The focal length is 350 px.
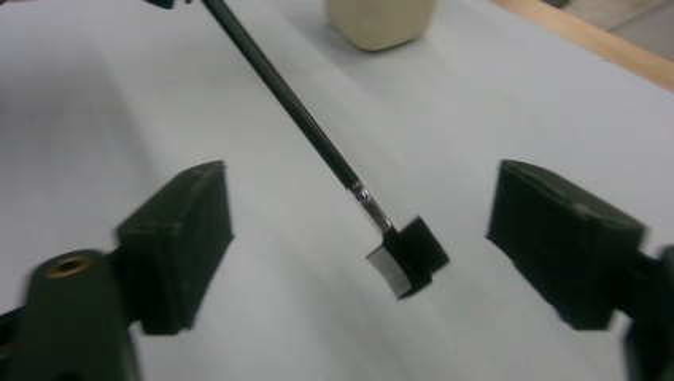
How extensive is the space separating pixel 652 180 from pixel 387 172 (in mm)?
179

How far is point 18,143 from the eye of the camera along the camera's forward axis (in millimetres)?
230

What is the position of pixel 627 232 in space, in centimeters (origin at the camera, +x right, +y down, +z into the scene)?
(5.6, 0.8, 6.6)

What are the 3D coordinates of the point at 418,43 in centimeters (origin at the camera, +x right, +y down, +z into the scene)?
(7.6, -13.6, 32.0)

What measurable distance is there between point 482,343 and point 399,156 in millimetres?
122

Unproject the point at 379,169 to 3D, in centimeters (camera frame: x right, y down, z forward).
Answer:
(2.8, -1.4, 22.7)

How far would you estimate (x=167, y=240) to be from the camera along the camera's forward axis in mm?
66

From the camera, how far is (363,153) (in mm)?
235

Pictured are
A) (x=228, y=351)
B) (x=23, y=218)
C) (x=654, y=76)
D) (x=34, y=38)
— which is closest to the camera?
(x=228, y=351)

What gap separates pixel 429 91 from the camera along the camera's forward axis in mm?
279

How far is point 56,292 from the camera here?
56mm

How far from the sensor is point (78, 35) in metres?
0.31

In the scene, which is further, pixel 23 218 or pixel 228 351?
pixel 23 218

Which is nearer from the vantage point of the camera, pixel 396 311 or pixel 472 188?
pixel 396 311

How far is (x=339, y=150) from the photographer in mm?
236

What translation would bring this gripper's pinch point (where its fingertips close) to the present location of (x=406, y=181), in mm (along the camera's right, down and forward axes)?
(36, -12, 109)

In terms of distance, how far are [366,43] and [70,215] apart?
9.74 inches

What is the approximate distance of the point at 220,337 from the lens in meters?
0.16

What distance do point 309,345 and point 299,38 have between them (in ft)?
0.86

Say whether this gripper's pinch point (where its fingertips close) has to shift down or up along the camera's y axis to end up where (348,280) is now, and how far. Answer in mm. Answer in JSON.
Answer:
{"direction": "down", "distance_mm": 41}

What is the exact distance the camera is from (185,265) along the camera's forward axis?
0.07 metres

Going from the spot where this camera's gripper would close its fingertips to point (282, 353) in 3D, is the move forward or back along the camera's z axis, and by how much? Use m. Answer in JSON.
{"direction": "forward", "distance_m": 0.046}

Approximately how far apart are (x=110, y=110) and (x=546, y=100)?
0.34 meters

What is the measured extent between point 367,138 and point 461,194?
7.3 cm

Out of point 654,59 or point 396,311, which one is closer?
point 396,311

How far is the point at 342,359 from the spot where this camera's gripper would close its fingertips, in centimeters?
8.5

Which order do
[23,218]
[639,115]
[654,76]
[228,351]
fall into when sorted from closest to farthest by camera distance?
1. [228,351]
2. [23,218]
3. [639,115]
4. [654,76]
